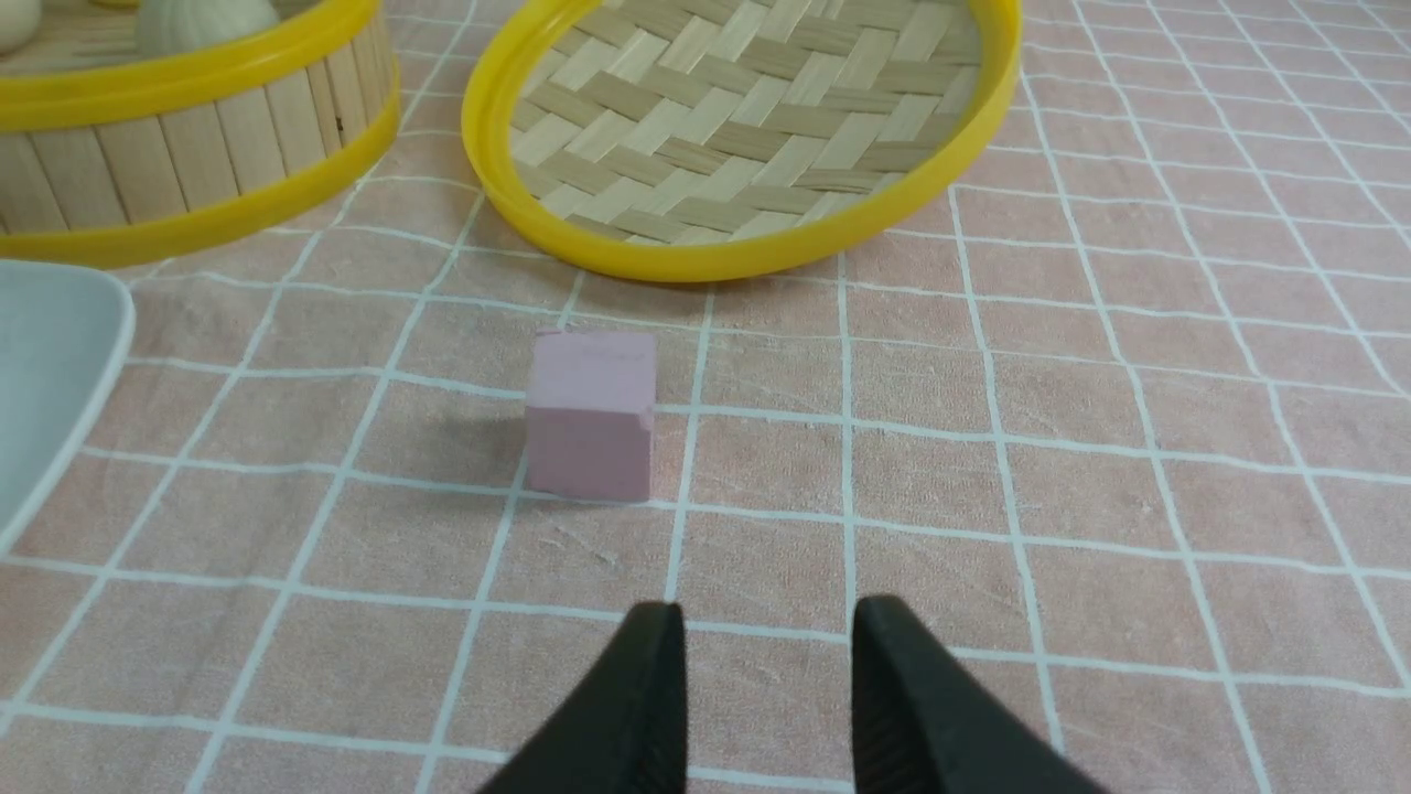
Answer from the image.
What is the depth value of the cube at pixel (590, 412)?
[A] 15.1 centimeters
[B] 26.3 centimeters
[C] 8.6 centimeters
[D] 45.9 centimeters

[B]

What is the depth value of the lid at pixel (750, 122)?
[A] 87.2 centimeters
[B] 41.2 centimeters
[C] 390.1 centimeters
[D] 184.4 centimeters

[B]

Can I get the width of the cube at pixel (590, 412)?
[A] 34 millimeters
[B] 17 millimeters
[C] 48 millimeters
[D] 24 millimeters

[A]

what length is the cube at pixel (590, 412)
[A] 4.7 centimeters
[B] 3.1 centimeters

[A]

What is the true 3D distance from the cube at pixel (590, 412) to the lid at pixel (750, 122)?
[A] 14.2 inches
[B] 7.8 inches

[B]

